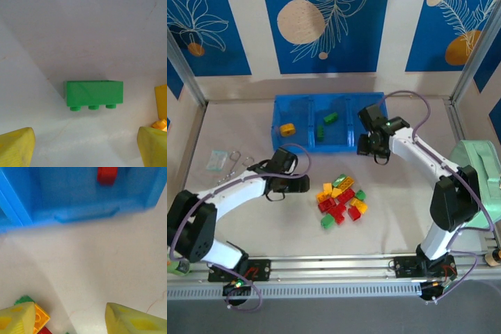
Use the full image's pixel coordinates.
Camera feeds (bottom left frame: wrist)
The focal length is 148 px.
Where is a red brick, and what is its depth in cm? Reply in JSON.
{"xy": [107, 174], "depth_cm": 18.5}
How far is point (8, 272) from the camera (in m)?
0.24
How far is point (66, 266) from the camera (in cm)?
23.1
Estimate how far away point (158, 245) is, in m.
0.21
